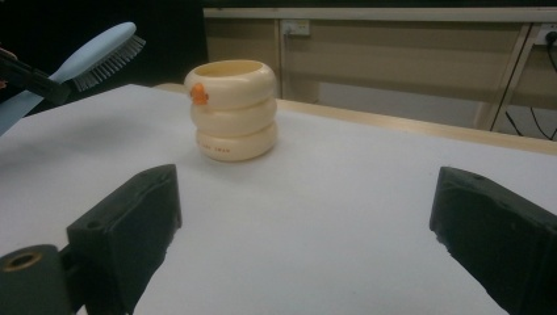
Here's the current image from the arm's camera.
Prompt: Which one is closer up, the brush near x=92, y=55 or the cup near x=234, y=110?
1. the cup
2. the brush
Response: 1

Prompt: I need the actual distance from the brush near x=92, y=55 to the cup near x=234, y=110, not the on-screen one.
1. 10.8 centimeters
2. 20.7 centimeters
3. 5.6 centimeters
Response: 2

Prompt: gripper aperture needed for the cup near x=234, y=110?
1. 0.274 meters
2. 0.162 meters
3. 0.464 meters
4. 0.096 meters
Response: 4

